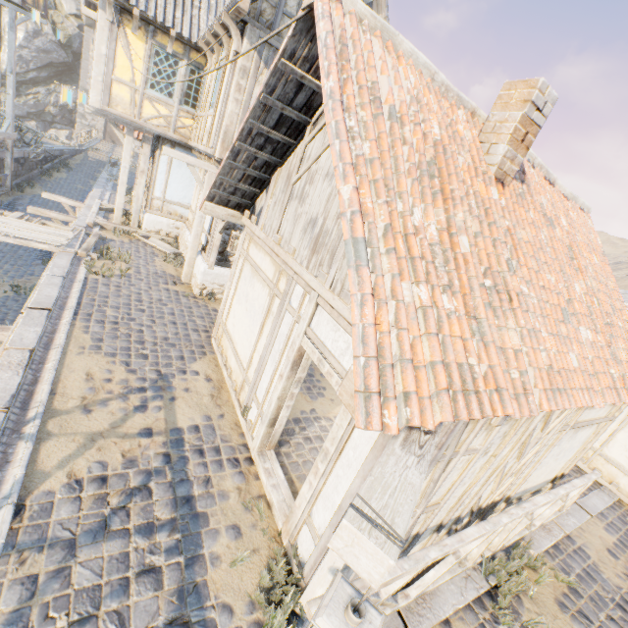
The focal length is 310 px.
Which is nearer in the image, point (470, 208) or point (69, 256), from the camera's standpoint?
point (470, 208)

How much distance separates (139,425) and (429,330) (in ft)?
15.1

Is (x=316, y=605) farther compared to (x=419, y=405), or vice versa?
(x=316, y=605)

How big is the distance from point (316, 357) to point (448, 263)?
1.92m

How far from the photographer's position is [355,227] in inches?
91.6

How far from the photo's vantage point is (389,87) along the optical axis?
3293 millimetres

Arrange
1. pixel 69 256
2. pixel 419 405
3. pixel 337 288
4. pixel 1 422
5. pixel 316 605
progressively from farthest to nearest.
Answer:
pixel 69 256 > pixel 1 422 > pixel 337 288 > pixel 316 605 > pixel 419 405

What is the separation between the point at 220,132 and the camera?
27.4 ft

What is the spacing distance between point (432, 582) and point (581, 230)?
698 cm

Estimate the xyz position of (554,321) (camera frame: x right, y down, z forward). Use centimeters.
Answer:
(315, 10, 410)

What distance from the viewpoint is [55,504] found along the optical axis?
3.53 m

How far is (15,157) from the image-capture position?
18.6 meters

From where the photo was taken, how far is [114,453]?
14.1 ft

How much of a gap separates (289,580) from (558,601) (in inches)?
170

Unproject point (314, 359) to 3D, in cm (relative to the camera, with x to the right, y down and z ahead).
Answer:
(1, 59, 403)

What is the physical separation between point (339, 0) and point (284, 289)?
11.2ft

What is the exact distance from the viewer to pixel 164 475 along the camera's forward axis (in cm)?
429

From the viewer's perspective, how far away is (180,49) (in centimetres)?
1041

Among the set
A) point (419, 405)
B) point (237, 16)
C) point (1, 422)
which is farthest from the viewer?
point (237, 16)

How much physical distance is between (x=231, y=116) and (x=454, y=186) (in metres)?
6.90

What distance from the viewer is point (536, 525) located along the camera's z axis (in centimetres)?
576

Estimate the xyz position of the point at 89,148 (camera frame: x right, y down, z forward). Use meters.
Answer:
(-21.29, -15.70, 29.81)

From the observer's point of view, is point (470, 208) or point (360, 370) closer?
point (360, 370)
